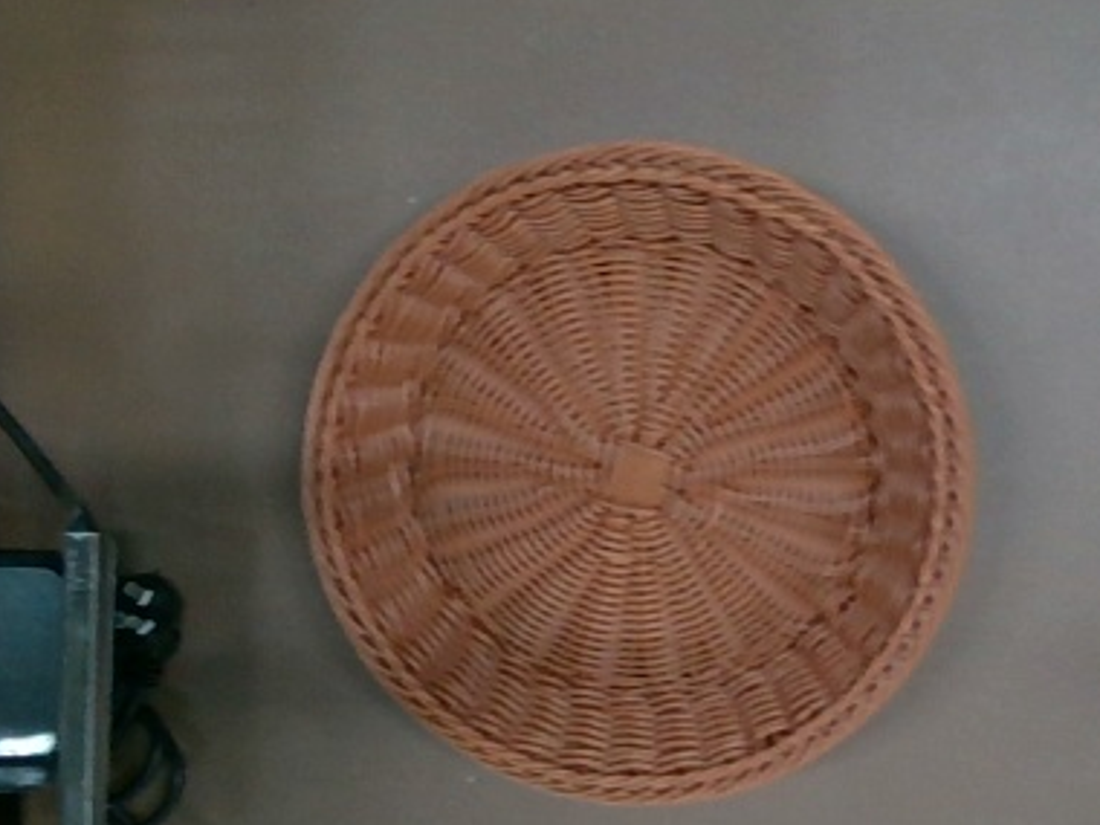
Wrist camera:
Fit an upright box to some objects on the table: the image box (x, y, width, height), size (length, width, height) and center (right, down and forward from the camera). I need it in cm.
1. round wicker basket: [304, 145, 669, 657], [28.1, 28.0, 5.7], [4.0, 3.1, 51.1] cm

